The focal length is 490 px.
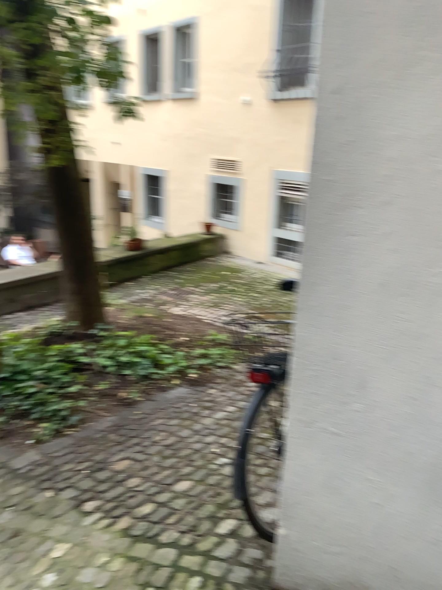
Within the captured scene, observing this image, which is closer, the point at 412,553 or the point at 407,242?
the point at 407,242

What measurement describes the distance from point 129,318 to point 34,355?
4.03ft

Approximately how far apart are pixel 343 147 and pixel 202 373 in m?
2.90

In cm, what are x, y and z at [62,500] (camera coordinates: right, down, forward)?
(-75, 101, 235)

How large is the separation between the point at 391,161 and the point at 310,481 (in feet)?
3.38

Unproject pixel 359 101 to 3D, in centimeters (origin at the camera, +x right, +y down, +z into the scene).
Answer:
(35, -48, 125)

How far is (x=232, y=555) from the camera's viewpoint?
1973mm

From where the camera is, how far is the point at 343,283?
4.55 feet

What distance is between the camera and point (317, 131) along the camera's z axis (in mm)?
1353

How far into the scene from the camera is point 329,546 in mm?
1627

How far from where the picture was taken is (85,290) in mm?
4551

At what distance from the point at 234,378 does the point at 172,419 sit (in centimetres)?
87

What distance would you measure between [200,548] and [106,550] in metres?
0.39

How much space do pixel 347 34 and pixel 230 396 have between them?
9.04ft

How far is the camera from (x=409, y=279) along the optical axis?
1.29 metres

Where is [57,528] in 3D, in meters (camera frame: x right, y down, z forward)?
(-0.71, 1.05, 2.16)

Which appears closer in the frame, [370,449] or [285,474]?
[370,449]

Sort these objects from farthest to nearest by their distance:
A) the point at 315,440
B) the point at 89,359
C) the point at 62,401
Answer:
the point at 89,359, the point at 62,401, the point at 315,440

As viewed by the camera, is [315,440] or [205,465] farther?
[205,465]

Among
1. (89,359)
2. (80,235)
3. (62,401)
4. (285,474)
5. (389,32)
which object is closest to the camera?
(389,32)

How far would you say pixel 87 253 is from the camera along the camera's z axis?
14.7ft

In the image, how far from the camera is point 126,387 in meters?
3.64

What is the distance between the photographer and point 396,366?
1.37 metres
